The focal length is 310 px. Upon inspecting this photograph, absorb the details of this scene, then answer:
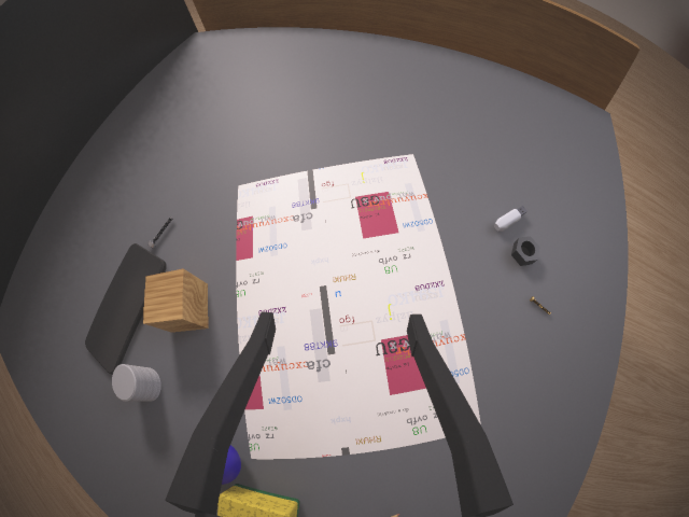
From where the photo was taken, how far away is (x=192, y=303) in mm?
261

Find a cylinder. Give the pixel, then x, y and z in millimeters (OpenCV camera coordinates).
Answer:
[136,383], at (-196, 118, 224)

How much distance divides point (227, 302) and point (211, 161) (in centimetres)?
19.8

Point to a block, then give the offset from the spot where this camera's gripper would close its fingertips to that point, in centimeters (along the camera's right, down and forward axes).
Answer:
(176, 302), offset (-15.0, 0.5, 8.4)

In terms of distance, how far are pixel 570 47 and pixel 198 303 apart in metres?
0.667

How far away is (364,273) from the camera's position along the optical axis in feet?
0.946

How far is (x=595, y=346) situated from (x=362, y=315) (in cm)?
25.1

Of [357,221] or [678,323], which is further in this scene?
[678,323]

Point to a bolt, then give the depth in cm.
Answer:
[539,305], 25.4 cm

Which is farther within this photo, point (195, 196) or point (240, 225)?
point (195, 196)

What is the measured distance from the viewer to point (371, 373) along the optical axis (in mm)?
253

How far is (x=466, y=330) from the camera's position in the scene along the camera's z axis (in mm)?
258

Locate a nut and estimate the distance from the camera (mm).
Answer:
(531, 249), 273 mm

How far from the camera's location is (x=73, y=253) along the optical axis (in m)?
0.343

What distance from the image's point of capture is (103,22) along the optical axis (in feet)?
1.121

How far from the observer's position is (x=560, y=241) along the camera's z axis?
0.279 m

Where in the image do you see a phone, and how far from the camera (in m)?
[122,307], 0.291 m

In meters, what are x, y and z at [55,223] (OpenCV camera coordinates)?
(-0.525, -0.064, 0.376)

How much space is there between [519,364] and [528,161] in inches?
9.60

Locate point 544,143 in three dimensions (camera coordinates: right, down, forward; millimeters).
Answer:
(268, -154, 330)

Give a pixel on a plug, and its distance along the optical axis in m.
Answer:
(509, 219), 0.282 m

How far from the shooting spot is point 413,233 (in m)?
0.299

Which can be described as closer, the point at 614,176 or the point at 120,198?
the point at 614,176
